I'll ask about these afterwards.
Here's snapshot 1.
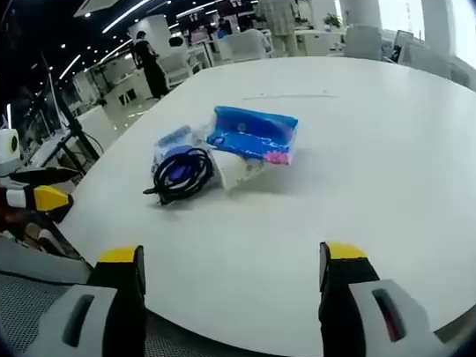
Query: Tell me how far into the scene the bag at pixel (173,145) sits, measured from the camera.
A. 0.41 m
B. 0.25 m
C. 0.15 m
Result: A
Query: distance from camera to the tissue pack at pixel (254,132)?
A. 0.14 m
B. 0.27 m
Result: B
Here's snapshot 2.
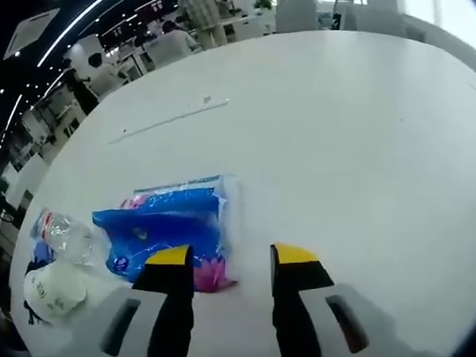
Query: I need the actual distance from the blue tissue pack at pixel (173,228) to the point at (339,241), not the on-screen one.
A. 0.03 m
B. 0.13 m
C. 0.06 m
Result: B
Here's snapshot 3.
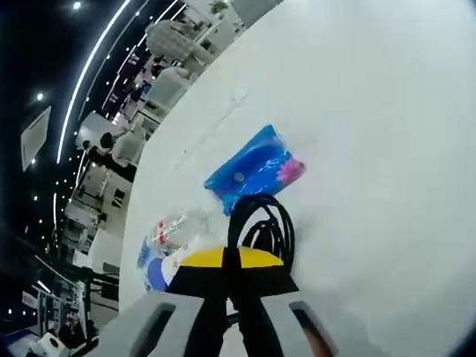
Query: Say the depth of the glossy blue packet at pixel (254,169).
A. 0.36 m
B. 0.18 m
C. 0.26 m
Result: C
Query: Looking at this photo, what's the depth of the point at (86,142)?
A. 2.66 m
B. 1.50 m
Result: A
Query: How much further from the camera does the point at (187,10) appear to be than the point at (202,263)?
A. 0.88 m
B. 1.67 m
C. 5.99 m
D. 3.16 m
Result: D
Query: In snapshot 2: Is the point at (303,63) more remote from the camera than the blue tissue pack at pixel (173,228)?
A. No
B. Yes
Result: B
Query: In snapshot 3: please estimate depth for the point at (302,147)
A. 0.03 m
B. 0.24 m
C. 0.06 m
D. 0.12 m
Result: B
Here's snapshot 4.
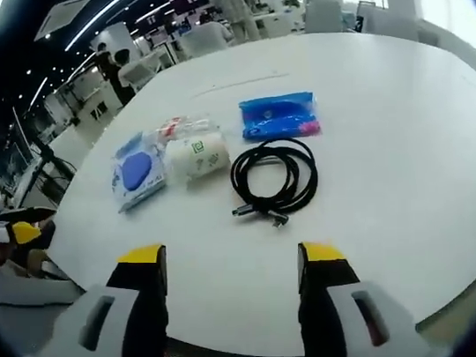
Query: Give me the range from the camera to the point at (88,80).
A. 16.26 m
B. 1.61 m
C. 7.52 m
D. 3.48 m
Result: D
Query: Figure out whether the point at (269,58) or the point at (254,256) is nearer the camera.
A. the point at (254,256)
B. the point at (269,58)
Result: A
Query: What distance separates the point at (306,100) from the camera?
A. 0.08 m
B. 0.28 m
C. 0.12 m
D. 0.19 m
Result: B
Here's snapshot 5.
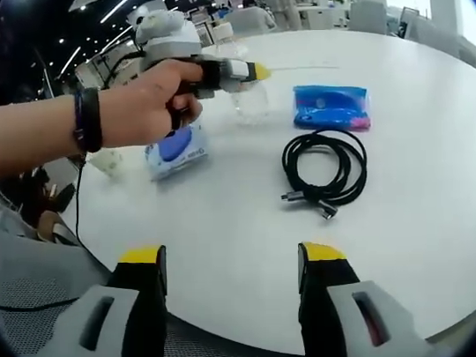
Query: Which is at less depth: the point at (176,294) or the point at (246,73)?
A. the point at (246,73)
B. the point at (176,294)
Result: B
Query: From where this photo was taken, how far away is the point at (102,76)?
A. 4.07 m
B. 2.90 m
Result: A
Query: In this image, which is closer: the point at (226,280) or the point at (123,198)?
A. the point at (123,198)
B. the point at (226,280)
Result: B
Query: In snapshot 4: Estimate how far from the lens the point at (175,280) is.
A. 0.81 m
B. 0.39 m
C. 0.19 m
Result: C
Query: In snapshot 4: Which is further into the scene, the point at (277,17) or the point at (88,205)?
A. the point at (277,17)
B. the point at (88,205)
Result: A
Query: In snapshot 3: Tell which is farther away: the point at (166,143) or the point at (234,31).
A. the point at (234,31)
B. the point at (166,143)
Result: A
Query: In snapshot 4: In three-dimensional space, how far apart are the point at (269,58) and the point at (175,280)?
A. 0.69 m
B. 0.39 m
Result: A
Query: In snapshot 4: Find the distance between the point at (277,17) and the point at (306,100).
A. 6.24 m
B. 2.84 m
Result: B
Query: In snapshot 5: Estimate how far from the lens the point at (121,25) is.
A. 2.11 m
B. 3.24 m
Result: B
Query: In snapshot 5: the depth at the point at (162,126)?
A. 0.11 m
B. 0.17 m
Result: B
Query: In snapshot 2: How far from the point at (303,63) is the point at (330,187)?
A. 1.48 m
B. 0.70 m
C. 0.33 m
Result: C
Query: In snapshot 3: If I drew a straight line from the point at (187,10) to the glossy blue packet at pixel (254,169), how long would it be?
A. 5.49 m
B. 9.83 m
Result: A
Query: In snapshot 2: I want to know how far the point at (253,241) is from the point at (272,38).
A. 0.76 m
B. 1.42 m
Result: A
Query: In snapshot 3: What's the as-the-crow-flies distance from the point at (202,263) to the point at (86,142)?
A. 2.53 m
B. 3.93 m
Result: B
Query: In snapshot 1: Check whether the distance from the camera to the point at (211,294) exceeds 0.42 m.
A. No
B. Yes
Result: A
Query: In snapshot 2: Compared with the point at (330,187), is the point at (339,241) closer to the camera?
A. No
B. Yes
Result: B
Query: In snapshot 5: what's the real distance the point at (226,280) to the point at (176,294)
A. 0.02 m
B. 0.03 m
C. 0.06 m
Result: C
